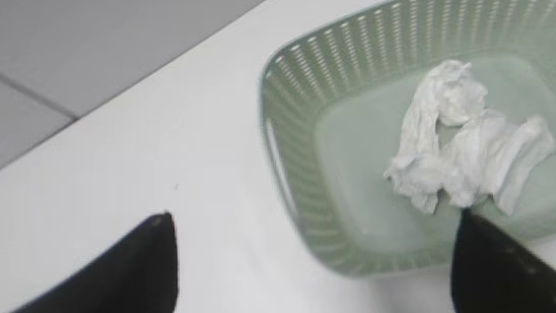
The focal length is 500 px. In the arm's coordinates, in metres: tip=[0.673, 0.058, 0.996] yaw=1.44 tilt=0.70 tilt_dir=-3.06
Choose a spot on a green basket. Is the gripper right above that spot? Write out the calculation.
Green basket: at (528, 22)
Spot straight below the gripper: (358, 268)
Offset right in the image: about 0.116 m
Offset up in the image: about 0.162 m
Image right, in the arm's axes = (cos(yaw), sin(yaw)) = (cos(1.44), sin(1.44)) = (0.130, 0.991)
Image up, in the arm's axes = (-sin(yaw), cos(yaw)) = (-0.991, 0.130)
Move = offset right * image right + offset up * image up = 0.116 * (0.130, 0.991) + 0.162 * (-0.991, 0.130) = (-0.145, 0.136) m
New position = tip + move = (0.673, 0.058) + (-0.145, 0.136) = (0.528, 0.194) m
Length of the move = sqrt((-0.145)^2 + 0.136^2) = 0.199 m
Lined up (within 0.02 m)? 0.199 >= 0.02, so no
